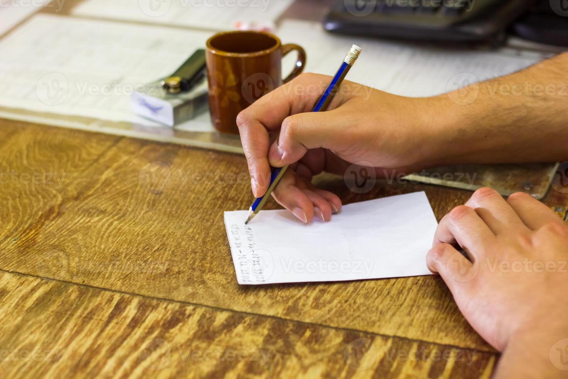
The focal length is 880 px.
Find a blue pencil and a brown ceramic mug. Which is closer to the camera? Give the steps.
Blue pencil: pixel (318, 108), depth ≈ 66.0 cm
Brown ceramic mug: pixel (244, 72), depth ≈ 74.7 cm
Depths: 66.0 < 74.7
Answer: blue pencil
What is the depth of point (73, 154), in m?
0.732
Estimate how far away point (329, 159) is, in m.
0.708
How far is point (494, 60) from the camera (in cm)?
90.4
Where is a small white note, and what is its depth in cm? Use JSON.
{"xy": [334, 243], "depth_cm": 63.2}
